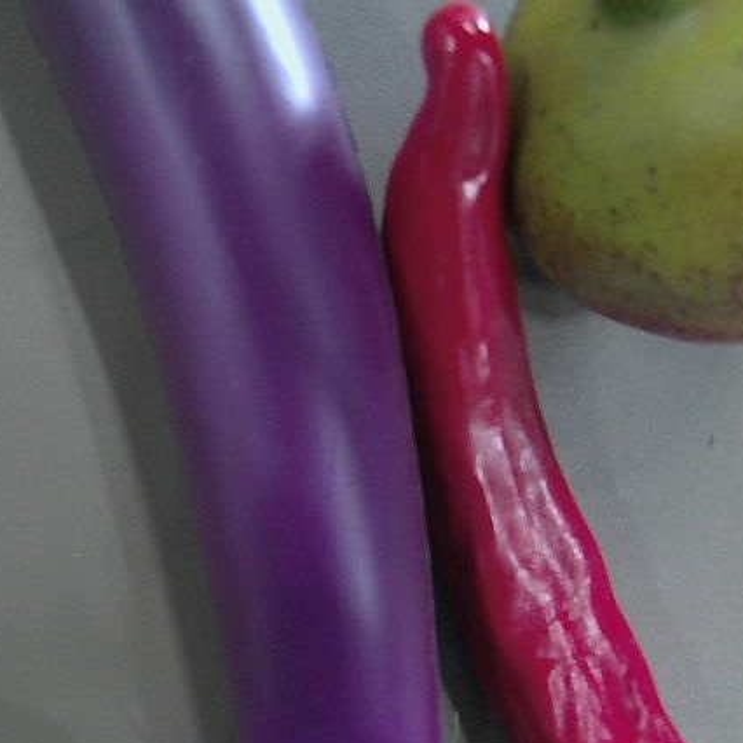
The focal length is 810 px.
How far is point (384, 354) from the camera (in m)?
0.135
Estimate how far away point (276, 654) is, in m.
0.140
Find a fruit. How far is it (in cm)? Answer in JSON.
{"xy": [670, 159], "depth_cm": 12.0}
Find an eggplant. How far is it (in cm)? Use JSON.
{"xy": [304, 435], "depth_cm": 13.1}
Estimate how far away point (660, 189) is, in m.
0.122
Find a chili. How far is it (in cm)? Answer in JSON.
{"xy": [527, 525], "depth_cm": 15.1}
